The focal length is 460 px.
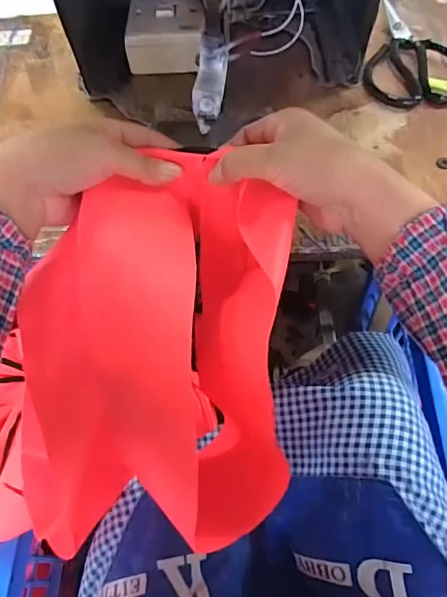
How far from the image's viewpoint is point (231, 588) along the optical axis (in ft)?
1.359

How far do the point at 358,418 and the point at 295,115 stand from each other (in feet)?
0.871

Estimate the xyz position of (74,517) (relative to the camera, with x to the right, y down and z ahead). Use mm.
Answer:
(-113, 166, 347)

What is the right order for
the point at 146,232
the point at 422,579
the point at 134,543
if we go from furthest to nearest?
the point at 134,543 > the point at 422,579 > the point at 146,232

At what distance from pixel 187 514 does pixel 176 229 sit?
0.197 m

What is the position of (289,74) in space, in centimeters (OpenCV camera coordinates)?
(7.3, -24.6, 51.6)

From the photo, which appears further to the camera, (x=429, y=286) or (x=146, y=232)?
(x=146, y=232)

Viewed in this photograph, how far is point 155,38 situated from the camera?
50.5 cm

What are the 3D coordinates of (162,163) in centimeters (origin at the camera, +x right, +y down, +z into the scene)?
(-4.4, -9.8, 33.8)

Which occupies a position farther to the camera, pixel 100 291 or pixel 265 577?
pixel 265 577

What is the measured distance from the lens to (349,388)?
44.1 cm

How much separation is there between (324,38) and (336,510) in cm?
50.6

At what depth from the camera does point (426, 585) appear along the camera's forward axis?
37.5 centimetres

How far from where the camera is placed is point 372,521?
1.285 ft

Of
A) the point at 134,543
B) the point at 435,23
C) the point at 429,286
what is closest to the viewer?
the point at 429,286

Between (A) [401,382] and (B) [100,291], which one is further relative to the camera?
(A) [401,382]

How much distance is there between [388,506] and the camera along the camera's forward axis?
1.279 feet

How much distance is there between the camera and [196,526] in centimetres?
31.4

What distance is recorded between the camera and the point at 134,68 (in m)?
0.520

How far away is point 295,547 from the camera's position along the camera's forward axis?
1.398 feet

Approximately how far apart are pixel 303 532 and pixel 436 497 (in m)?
0.123

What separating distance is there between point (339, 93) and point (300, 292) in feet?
2.223

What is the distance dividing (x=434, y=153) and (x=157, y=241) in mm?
296
